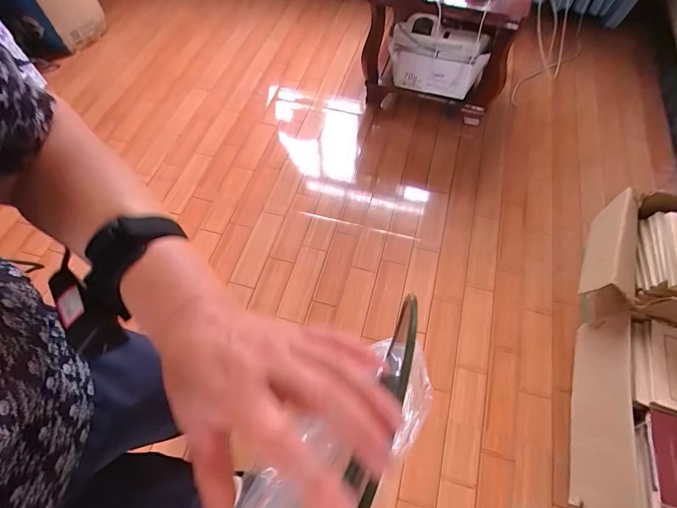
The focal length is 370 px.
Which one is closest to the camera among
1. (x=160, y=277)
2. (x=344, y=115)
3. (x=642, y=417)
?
(x=160, y=277)

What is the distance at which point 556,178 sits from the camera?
1690 mm

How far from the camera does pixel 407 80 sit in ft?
5.43

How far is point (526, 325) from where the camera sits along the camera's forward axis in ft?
4.09

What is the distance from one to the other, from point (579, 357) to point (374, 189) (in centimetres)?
147.5

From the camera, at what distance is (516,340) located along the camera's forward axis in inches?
48.52

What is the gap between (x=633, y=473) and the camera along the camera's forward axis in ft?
2.81

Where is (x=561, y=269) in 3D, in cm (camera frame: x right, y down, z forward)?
(81.1, 5.6, 133.6)

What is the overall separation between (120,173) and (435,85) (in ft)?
5.47

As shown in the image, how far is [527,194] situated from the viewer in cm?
145.1

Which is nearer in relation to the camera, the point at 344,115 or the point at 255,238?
the point at 255,238

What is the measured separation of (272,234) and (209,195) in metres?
0.39

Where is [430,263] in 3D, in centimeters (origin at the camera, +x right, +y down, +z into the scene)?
(34.6, 3.6, 138.0)

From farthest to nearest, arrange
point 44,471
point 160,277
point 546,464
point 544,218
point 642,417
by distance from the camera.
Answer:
point 544,218 → point 546,464 → point 642,417 → point 44,471 → point 160,277

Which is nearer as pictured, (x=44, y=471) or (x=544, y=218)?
(x=44, y=471)

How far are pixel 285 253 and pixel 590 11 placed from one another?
2267 mm

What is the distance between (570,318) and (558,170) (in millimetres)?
798

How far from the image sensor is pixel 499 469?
38.88 inches

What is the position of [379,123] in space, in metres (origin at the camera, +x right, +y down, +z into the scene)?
(0.201, -0.645, 1.822)

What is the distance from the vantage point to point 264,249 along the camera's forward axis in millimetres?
1461

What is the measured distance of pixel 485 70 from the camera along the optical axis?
5.169 ft

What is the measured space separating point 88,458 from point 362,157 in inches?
75.28

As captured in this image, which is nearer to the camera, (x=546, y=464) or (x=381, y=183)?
(x=546, y=464)
